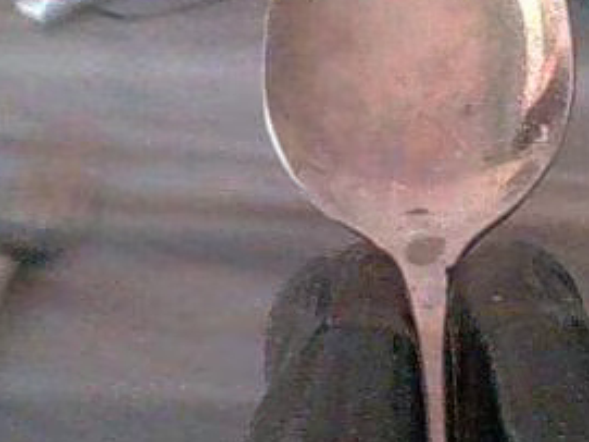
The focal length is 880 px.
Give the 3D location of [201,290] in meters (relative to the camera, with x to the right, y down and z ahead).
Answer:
(-0.022, 0.017, 0.215)

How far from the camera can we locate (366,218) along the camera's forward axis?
119 millimetres

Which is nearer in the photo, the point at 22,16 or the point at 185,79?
the point at 185,79

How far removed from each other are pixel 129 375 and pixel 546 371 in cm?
13.5

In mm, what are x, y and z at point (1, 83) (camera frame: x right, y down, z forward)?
(-110, -51, 341)

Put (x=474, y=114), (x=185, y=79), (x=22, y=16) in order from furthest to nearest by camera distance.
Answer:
(x=22, y=16) → (x=185, y=79) → (x=474, y=114)

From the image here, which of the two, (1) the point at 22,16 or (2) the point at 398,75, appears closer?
(2) the point at 398,75

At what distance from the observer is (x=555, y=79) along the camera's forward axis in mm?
118

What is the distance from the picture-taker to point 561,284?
0.284ft

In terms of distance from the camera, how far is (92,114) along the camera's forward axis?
313mm

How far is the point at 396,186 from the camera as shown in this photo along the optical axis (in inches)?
4.67

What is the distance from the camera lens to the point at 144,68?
1.152ft

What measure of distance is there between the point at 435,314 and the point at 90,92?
0.261 meters

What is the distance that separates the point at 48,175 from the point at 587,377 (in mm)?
227

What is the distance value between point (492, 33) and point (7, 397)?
0.124 meters

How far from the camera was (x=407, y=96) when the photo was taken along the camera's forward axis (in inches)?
4.73

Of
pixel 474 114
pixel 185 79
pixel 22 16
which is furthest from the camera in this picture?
pixel 22 16

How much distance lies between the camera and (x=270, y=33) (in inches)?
5.04

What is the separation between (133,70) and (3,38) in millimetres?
73

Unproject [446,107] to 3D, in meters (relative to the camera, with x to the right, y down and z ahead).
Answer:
(0.021, -0.015, 0.119)

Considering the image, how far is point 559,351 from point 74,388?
136 millimetres

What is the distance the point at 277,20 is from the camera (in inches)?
5.04
